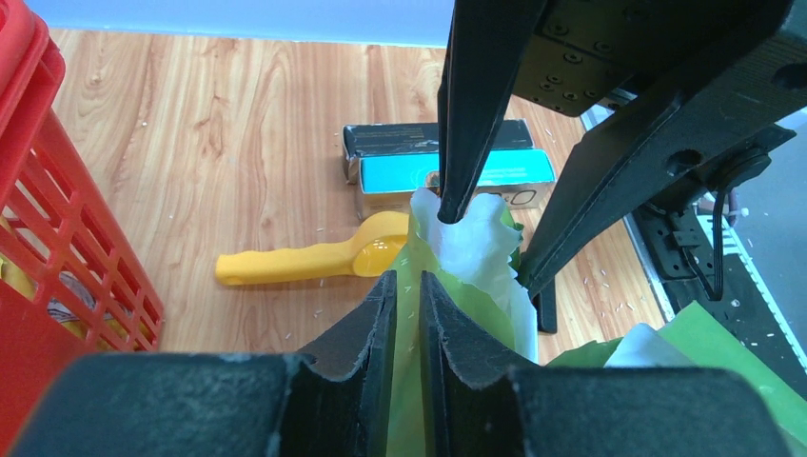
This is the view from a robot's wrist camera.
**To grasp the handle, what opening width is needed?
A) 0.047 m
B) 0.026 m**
B

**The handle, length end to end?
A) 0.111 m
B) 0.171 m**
A

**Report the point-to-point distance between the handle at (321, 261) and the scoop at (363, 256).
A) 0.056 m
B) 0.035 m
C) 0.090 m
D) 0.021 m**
B

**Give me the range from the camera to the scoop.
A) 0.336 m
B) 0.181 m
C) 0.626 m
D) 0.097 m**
A

